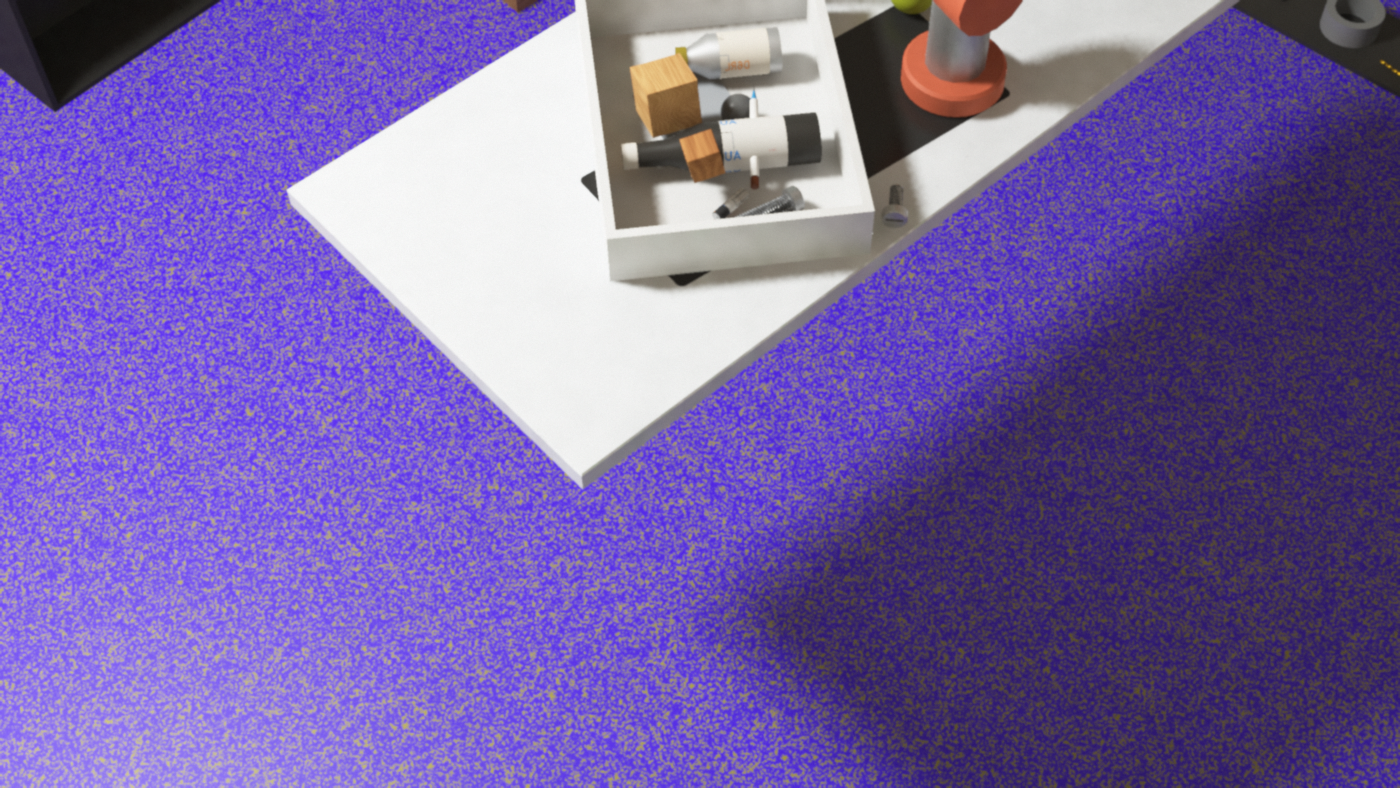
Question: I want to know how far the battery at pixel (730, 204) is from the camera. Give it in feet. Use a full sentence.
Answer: The battery at pixel (730, 204) is at a depth of 7.0 ft.

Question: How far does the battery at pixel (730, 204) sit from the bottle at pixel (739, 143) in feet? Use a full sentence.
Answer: The Euclidean distance from the bottle at pixel (739, 143) to the battery at pixel (730, 204) measures 0.2 ft.

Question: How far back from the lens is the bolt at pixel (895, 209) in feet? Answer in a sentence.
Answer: The camera's distance to the bolt at pixel (895, 209) comes out to 7.0 ft.

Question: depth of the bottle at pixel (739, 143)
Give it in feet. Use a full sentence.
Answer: In camera coordinates, the bottle at pixel (739, 143) has a depth of 7.1 ft.

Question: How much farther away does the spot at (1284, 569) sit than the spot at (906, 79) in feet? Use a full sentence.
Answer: In this image, the spot at (1284, 569) is behind the spot at (906, 79) by roughly 2.0 ft.

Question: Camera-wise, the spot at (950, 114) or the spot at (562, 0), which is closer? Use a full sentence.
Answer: In the depth comparison of the spot at (950, 114) and the spot at (562, 0), the closer one is the spot at (950, 114).

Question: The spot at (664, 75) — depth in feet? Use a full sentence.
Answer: Judging by eye, the spot at (664, 75) is 7.1 ft from the camera.

